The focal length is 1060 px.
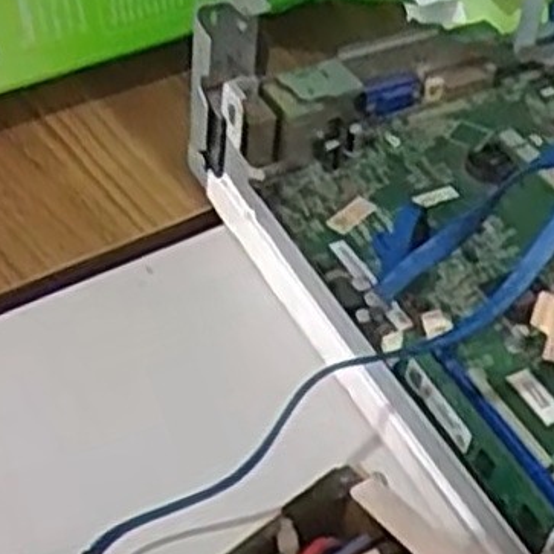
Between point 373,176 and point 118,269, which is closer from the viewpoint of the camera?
point 118,269

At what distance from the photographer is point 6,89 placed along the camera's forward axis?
52.6 centimetres

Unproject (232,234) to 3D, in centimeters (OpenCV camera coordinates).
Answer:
(-2.0, -1.9, 47.1)

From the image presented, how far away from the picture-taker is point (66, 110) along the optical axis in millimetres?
540

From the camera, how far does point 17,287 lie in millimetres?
444

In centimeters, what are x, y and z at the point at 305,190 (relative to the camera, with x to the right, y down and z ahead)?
(1.3, -4.0, 49.5)

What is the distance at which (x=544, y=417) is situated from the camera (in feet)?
1.333

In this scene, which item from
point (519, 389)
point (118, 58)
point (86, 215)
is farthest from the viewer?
point (118, 58)

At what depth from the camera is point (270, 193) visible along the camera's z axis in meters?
0.489

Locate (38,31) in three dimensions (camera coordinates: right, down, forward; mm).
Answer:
(-121, -125, 535)

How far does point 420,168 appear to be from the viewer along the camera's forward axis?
512 mm

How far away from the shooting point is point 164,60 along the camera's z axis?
22.15 inches

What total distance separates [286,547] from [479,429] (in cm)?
13.5

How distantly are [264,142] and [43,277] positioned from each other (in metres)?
0.121

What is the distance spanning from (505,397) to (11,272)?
210 millimetres

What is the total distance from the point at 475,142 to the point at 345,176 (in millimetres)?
67

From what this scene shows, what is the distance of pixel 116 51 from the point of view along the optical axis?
1.762ft

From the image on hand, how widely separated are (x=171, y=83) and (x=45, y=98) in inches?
2.71

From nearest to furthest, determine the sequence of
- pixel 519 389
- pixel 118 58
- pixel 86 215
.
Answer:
pixel 519 389 < pixel 86 215 < pixel 118 58

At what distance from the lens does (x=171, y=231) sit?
0.475 metres

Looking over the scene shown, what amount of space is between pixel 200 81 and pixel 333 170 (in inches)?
3.02

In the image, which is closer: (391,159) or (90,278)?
(90,278)
